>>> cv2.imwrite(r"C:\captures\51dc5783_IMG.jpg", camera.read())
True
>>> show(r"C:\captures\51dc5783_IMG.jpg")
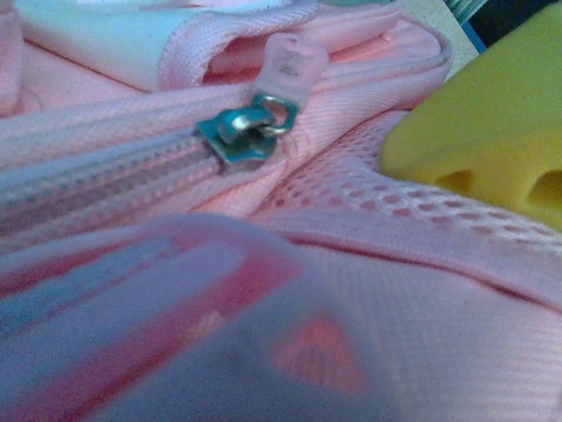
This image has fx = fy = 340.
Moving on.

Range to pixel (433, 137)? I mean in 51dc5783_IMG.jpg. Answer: Pixel (433, 137) sits about 2.6 in away.
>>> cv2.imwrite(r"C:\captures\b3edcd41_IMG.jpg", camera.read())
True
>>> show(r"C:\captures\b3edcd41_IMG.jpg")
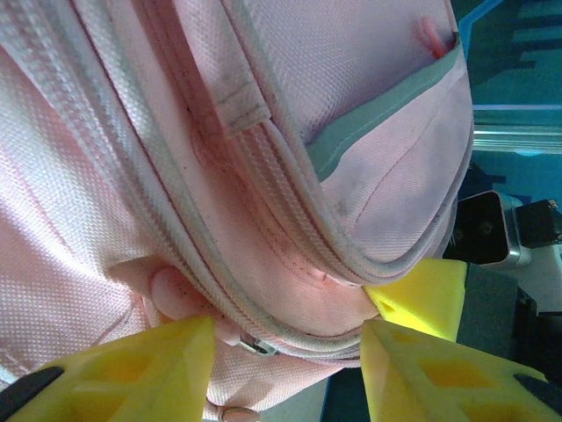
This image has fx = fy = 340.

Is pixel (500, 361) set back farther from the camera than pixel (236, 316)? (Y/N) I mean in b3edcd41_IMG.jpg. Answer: N
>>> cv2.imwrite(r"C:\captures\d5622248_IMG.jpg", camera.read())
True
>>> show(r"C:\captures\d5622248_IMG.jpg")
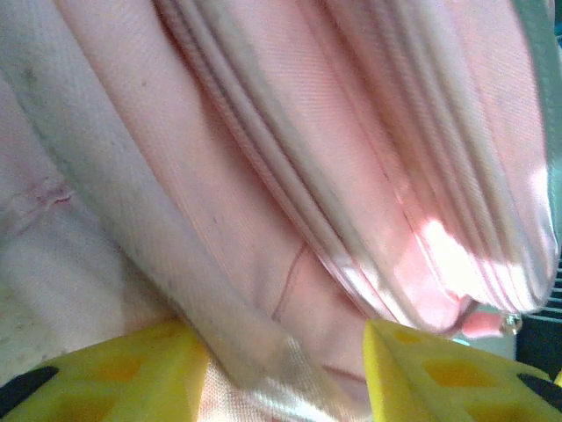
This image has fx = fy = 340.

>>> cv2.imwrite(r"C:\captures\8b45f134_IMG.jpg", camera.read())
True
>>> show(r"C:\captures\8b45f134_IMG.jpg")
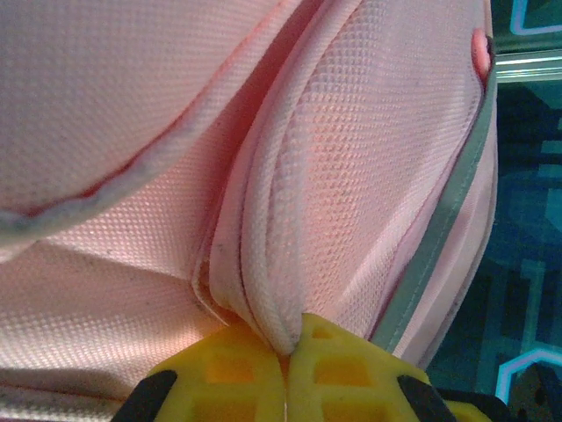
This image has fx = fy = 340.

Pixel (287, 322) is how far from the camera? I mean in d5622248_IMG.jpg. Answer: 3.8 in from the camera.
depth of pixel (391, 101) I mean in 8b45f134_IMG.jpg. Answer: I'd estimate 3.8 in.
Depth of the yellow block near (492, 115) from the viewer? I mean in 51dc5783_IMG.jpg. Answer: That's 2.2 in.
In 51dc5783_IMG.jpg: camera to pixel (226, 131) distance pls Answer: It's 2.9 in away.
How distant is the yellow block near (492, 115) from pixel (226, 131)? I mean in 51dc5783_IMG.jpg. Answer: ~2.0 in
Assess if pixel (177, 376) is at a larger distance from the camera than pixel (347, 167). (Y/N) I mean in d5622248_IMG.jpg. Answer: N
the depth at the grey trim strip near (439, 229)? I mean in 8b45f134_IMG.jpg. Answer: Estimated at 5.3 in.
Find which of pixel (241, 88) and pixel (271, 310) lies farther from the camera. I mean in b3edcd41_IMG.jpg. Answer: Pixel (271, 310) is the farther one.
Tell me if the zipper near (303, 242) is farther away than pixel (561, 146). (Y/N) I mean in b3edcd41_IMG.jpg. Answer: N
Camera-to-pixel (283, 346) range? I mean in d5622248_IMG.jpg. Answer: Approximately 3.4 in.
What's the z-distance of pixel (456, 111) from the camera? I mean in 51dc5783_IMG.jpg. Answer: Depth: 2.5 in.
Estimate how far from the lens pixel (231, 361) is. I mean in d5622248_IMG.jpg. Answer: It's about 3.1 in away.
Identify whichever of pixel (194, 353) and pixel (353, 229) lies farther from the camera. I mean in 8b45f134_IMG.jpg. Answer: Pixel (353, 229) is the farther one.
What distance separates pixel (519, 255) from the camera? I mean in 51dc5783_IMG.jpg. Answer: Somewhere near 1.9 in.
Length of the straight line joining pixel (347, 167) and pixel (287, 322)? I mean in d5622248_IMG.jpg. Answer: I'd say 1.8 in.
